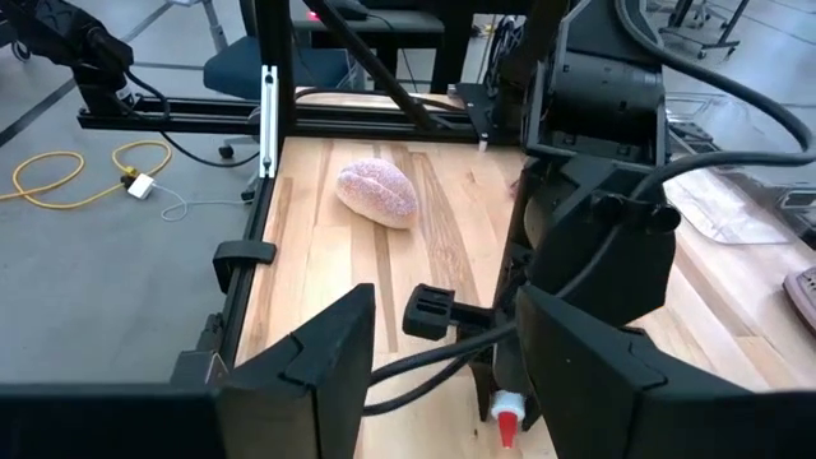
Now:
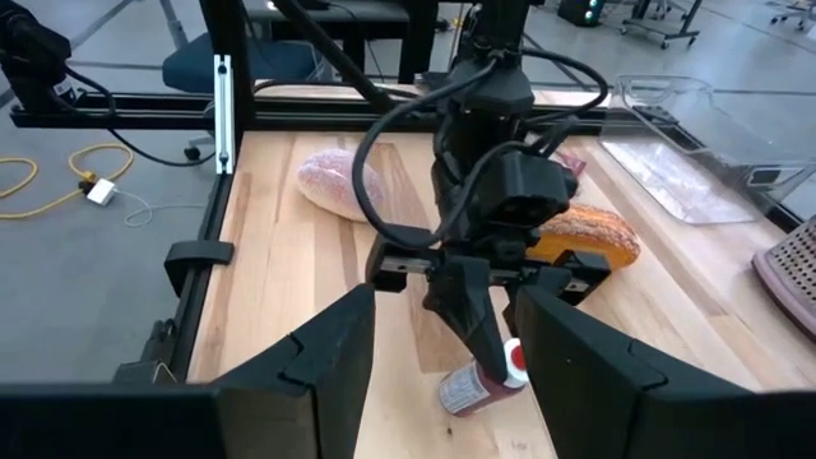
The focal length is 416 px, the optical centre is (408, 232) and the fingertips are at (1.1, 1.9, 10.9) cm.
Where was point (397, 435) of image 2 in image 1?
[423, 435]
